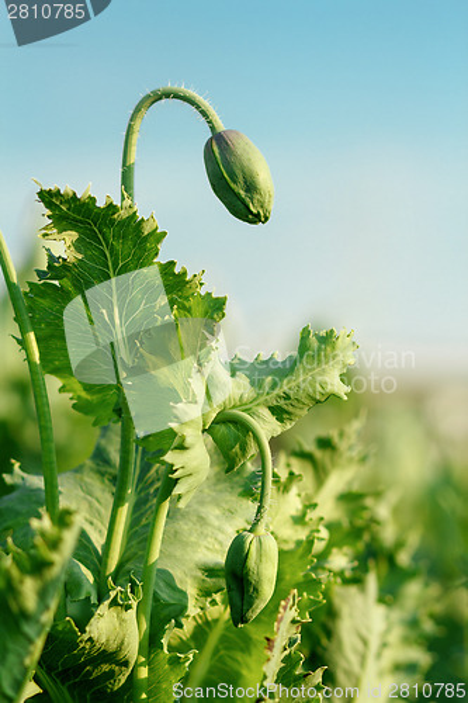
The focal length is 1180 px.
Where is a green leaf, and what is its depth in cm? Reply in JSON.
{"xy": [111, 307], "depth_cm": 33.3}
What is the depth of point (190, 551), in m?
0.355
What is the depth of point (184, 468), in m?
0.307
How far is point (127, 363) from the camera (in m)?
0.333
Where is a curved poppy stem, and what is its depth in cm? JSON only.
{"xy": [139, 118], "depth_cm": 32.9}
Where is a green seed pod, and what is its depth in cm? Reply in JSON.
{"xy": [250, 574], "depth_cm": 30.8}
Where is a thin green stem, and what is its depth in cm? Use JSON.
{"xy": [120, 501], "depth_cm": 33.7}
